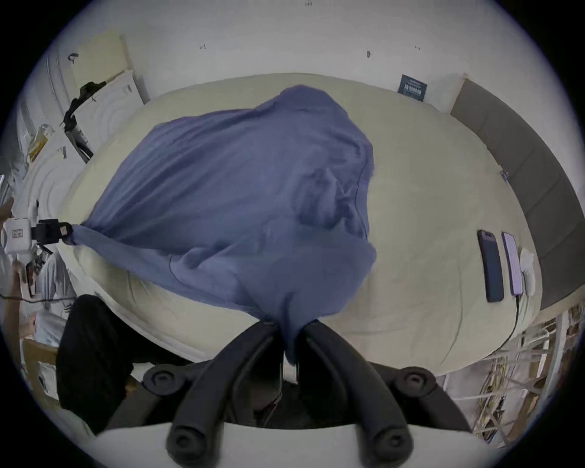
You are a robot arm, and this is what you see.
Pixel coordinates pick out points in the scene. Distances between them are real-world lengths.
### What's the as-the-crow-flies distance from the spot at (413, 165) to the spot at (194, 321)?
46.5 cm

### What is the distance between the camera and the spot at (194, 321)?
18.0 cm

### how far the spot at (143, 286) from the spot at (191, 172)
20.3 cm

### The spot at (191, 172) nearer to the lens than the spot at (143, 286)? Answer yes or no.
no

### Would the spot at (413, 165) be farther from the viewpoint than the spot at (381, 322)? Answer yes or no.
yes

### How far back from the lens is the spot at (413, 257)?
20.1 cm

